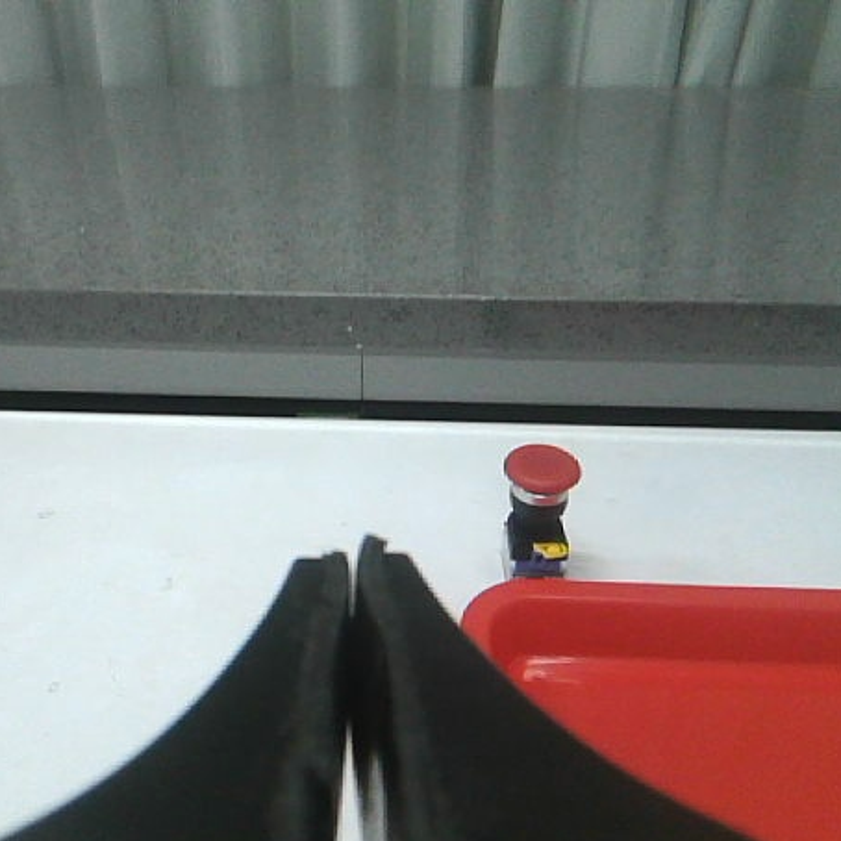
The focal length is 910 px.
**Before I do anything, I need to know how wide the red button is.**
Maybe 0.04m.

**Estimate depth: the red button.**
0.46m from the camera.

**What's the z-distance of the red tray from the camera?**
Close to 0.42m.

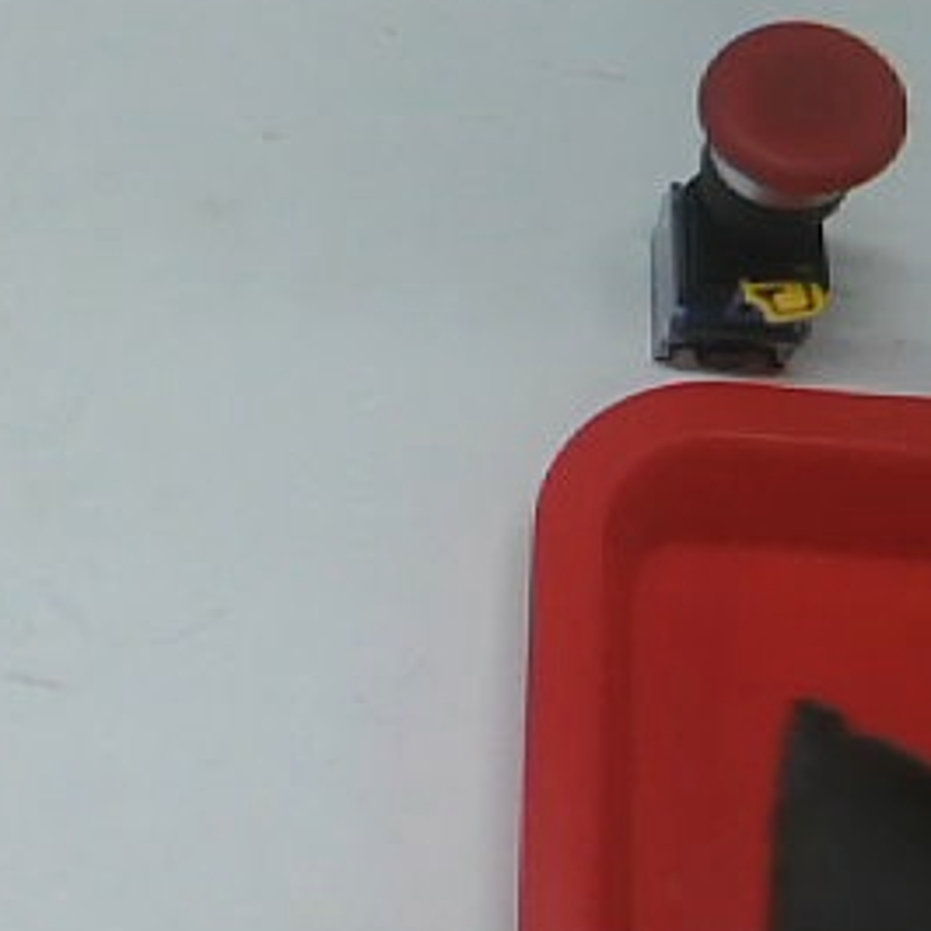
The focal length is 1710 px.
**Estimate depth: the red button.**
0.33m from the camera.

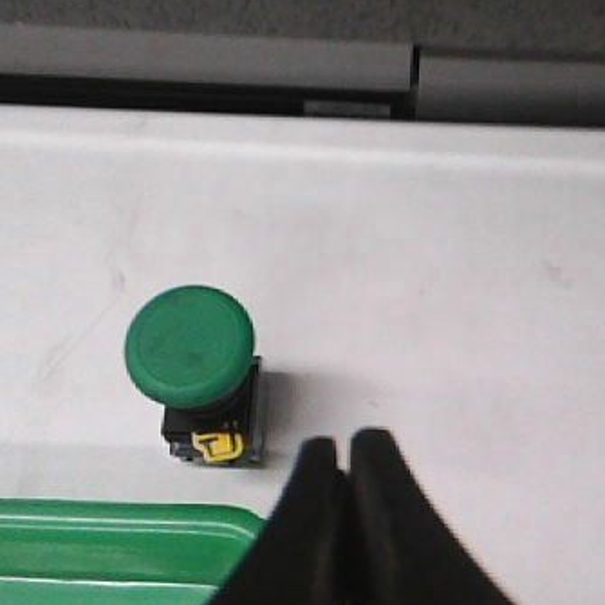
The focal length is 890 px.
**Estimate depth: the green button.**
0.26m from the camera.

